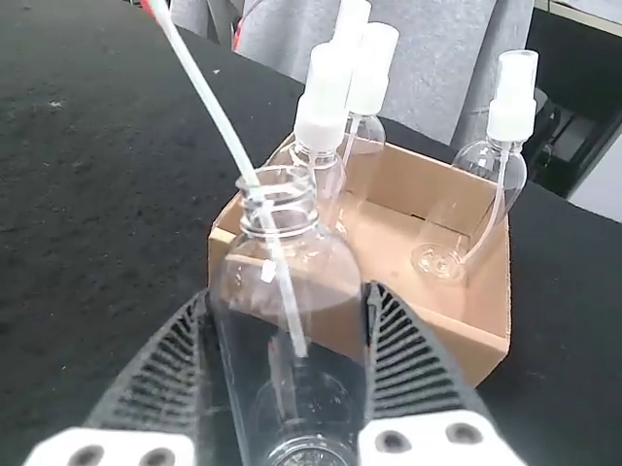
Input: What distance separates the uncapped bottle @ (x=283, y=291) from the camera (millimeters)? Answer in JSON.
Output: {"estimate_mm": 112}
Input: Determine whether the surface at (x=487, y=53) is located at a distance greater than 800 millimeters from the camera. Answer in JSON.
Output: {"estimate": false}
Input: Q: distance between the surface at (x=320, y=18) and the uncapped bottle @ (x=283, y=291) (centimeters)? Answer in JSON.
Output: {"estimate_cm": 50.8}
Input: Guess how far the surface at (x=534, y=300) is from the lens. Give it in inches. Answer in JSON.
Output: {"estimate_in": 11.9}
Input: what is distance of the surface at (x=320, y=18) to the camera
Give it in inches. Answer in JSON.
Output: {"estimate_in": 21.3}
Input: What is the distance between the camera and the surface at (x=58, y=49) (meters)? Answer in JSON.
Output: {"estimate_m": 0.436}
